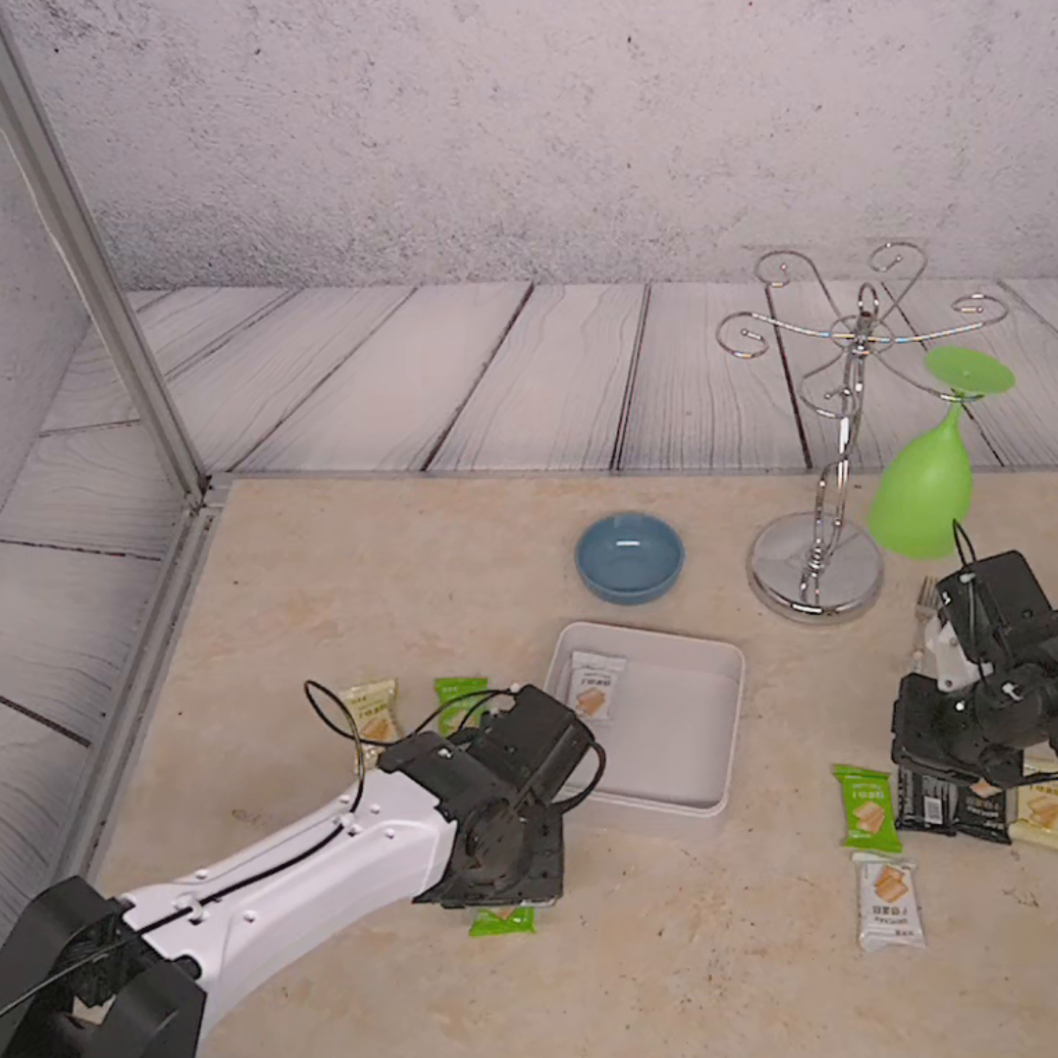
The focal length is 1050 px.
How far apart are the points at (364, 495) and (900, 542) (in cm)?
63.5
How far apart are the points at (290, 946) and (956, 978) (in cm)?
58.4
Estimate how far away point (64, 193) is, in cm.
97.4
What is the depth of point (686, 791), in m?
0.939
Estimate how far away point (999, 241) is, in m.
1.048
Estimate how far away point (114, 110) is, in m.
0.937
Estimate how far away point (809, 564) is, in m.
1.124
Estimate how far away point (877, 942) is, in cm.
87.6
